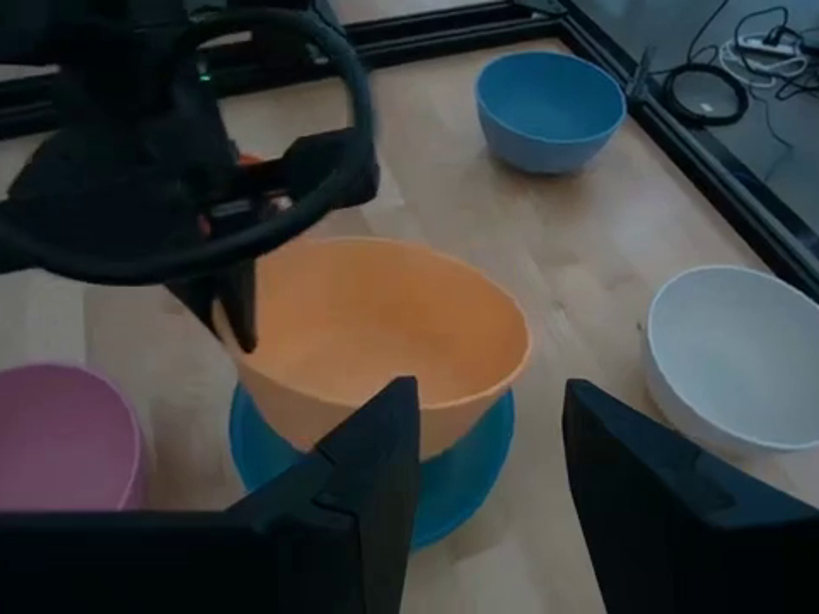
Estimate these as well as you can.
In image space from the wrist cam, does the gripper go up or down toward the pink bowl at pixel column 24, row 444?
Down in the wrist-cam view.
The pink bowl at pixel column 24, row 444 right of the gripper?
nope
So is the white bowl at pixel column 756, row 386 closer to the fingertips, or the orange bowl at pixel column 381, row 309?
That's the orange bowl.
What advance is still needed to bring the fingertips level with the pink bowl at pixel column 24, row 444, in metres?
Still 0.223 m.
